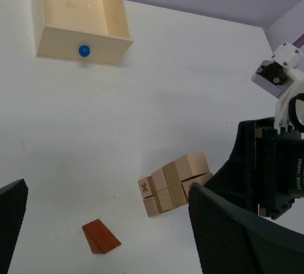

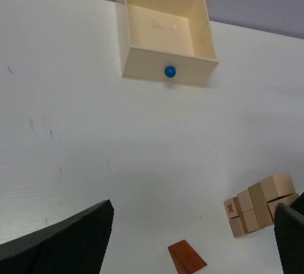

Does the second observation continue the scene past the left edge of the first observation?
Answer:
Yes.
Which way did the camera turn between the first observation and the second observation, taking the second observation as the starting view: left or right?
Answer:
Right.
